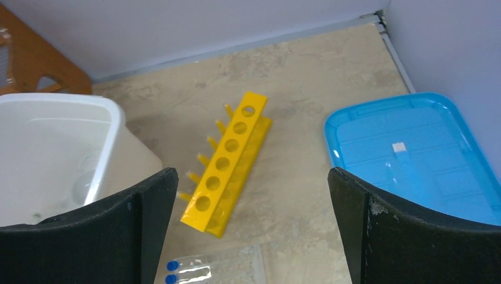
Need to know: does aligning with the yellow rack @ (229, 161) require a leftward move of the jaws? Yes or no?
yes
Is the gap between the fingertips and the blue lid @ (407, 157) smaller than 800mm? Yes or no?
yes
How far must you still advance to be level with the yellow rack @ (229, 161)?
Projected onto the approach axis, the distance from the fingertips to the yellow rack @ (229, 161) comes to 140mm.
